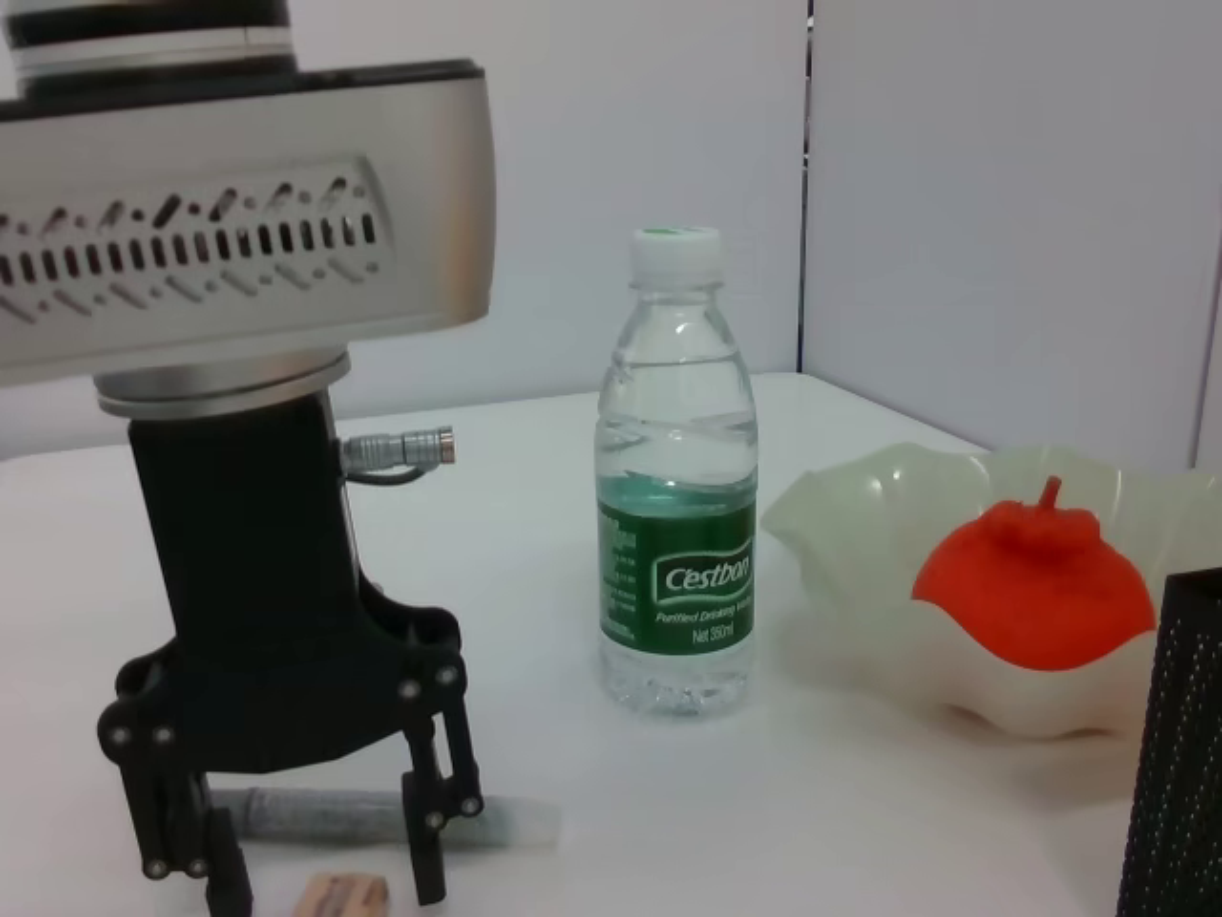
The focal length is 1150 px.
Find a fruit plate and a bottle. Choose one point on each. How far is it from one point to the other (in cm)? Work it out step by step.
Fruit plate: at (860, 554), depth ≈ 51.6 cm
Bottle: at (678, 497), depth ≈ 40.2 cm
Gap in the image plane ≈ 9.1 cm
Depth gap = 51.6 - 40.2 = 11.4 cm
Straight-line distance = √(gap in the image plane² + depth gap²) = √(9.1² + 11.4²) = 14.6 cm
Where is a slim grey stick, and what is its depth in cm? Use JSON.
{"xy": [487, 824], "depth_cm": 36.3}
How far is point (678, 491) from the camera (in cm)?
40.1
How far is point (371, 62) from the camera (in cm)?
77.1
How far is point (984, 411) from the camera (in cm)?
74.0
